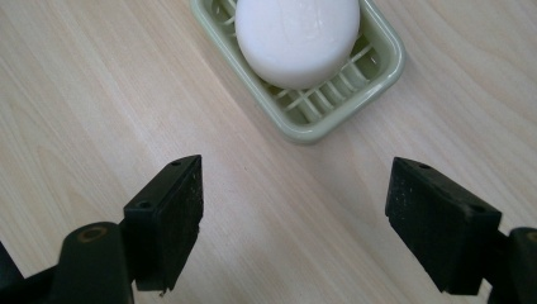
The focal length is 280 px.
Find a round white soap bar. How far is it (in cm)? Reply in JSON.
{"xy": [296, 34], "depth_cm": 13.7}
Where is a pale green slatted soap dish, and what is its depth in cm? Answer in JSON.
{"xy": [307, 112], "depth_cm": 17.7}
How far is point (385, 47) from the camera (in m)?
0.154
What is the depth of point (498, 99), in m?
0.178
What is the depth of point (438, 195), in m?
0.072
